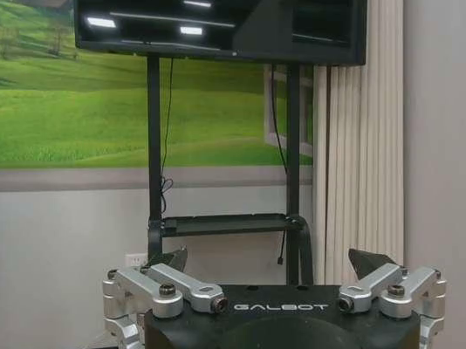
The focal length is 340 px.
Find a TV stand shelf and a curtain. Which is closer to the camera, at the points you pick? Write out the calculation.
TV stand shelf: pixel (226, 223), depth ≈ 119.9 cm
Curtain: pixel (357, 140), depth ≈ 134.3 cm
Depths: 119.9 < 134.3
Closer: TV stand shelf
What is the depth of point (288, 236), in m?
1.346
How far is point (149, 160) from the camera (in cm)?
120.8
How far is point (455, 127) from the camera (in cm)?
116.1
